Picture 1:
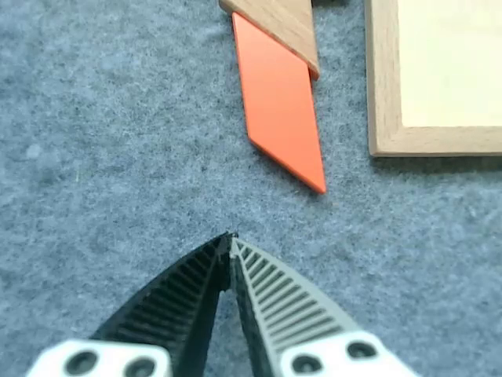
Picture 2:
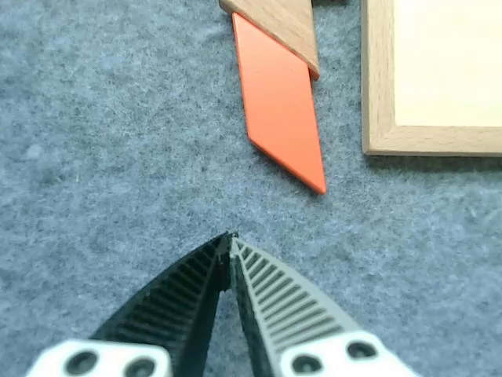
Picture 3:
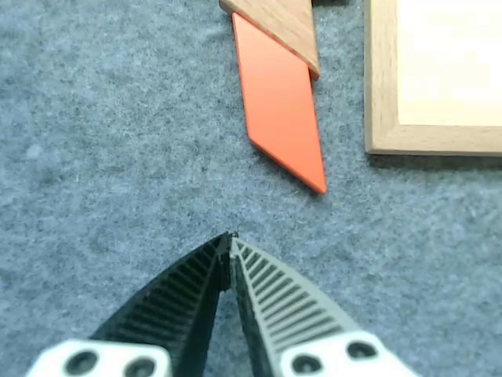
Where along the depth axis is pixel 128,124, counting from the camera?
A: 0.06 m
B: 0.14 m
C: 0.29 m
B
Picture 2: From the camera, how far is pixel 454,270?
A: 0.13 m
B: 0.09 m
A
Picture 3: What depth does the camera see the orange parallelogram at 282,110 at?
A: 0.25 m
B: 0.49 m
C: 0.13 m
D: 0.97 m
C
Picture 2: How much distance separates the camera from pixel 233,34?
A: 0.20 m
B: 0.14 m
B
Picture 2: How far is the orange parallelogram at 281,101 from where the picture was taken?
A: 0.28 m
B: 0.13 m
B
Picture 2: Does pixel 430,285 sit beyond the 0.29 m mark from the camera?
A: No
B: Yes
A
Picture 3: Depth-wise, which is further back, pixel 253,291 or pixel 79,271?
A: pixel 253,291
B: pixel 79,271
B
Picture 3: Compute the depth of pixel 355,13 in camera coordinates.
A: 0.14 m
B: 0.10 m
A
